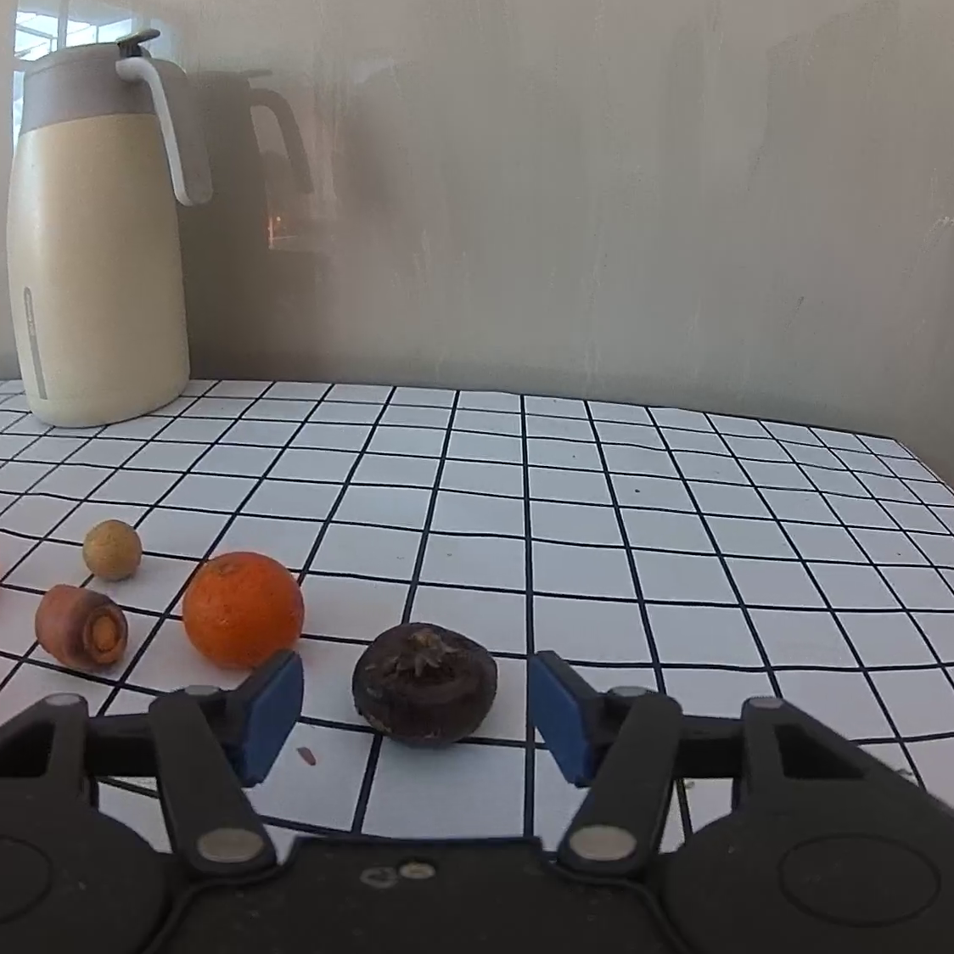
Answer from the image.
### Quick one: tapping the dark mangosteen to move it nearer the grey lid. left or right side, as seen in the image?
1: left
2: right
2

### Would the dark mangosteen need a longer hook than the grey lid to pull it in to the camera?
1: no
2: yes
1

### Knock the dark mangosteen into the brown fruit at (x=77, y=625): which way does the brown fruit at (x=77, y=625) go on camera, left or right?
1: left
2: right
1

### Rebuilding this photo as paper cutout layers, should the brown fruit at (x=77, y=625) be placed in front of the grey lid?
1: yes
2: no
1

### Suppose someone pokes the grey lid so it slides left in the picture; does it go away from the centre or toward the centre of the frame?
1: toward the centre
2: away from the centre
2

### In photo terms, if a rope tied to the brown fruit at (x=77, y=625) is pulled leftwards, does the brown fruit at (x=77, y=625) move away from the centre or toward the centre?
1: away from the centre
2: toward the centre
1

